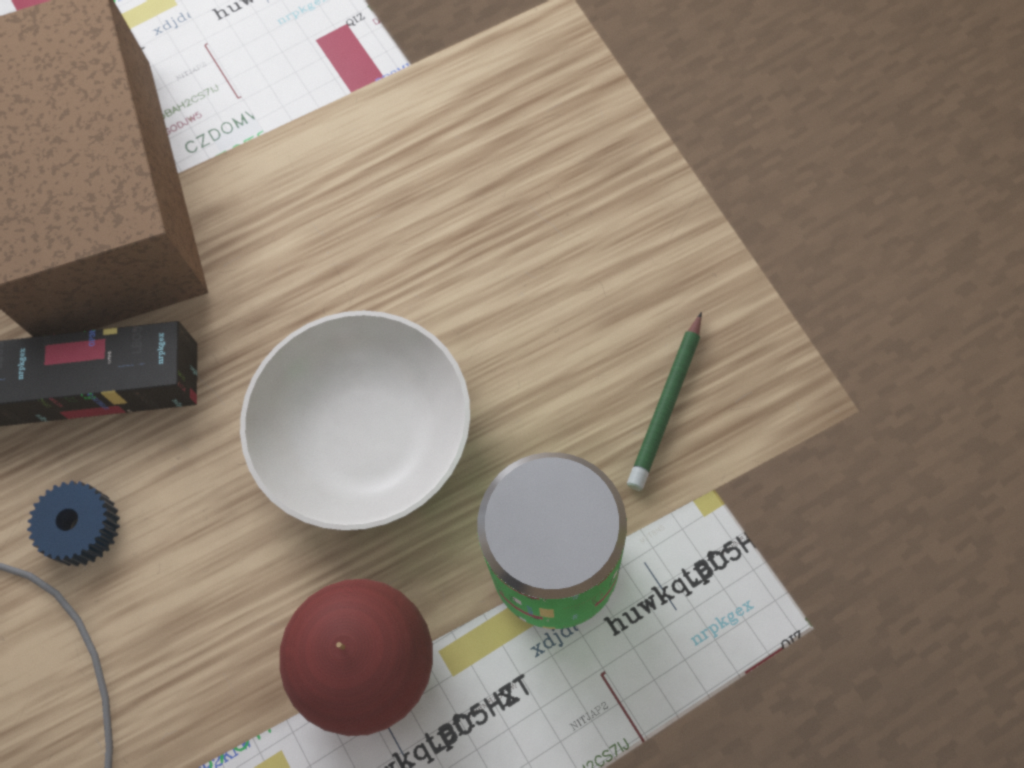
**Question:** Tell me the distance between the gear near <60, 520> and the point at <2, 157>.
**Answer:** 22.3 centimeters

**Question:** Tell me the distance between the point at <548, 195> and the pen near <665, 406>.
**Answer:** 16.9 centimeters

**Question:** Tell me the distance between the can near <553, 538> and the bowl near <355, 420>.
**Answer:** 19.0 centimeters

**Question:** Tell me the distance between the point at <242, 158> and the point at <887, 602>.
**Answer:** 95.3 centimeters

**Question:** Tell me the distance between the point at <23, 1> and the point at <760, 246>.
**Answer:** 98.8 centimeters

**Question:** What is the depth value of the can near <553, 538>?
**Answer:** 52.9 centimeters

